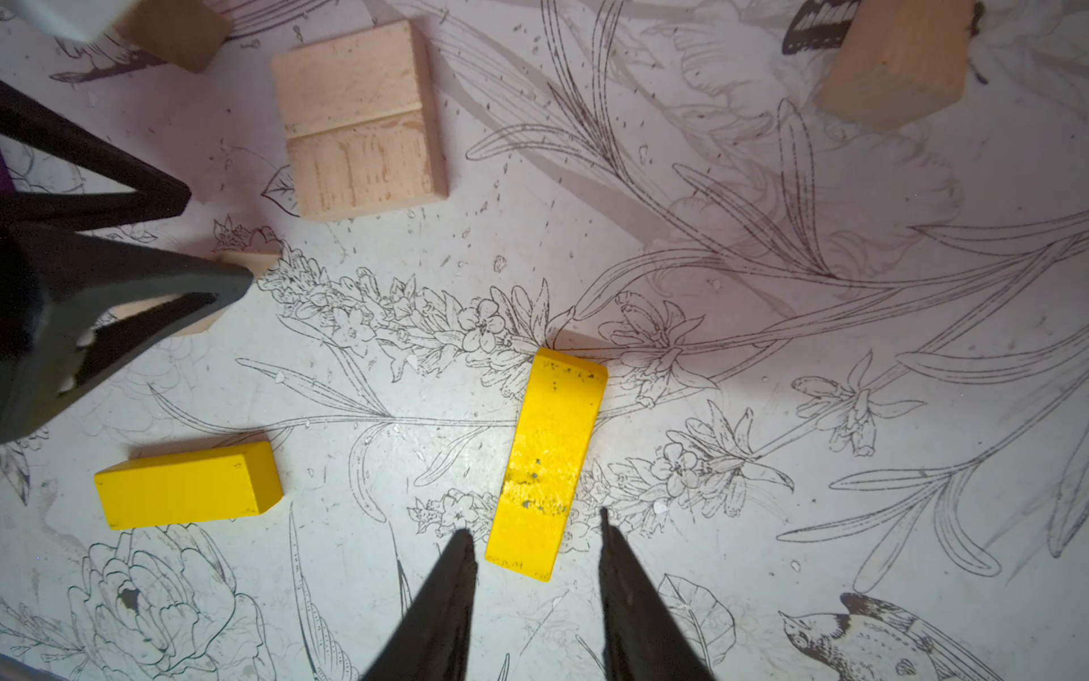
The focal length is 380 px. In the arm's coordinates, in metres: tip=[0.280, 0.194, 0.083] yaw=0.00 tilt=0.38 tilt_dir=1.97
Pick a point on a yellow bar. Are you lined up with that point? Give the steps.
Yellow bar: at (547, 459)
Going straight down, the gripper lands at: (562, 449)
Error right in the image ~ -0.006 m
Error up in the image ~ -0.004 m
Image right, in the arm's axes = (cos(yaw), sin(yaw)) = (cos(0.00), sin(0.00)) = (1.000, 0.000)
Image up, in the arm's axes = (-sin(yaw), cos(yaw)) = (0.000, 1.000)
Move = error right * image right + error up * image up = -0.006 * (1.000, 0.000) + (-0.004) * (0.000, 1.000) = (-0.006, -0.004) m
Goal = tip + move = (0.280, 0.194) + (-0.006, -0.004) = (0.274, 0.190) m
Distance to move = sqrt((-0.006)**2 + (-0.004)**2) = 0.007 m
Lined up (within 0.02 m)? 0.007 < 0.02, so yes
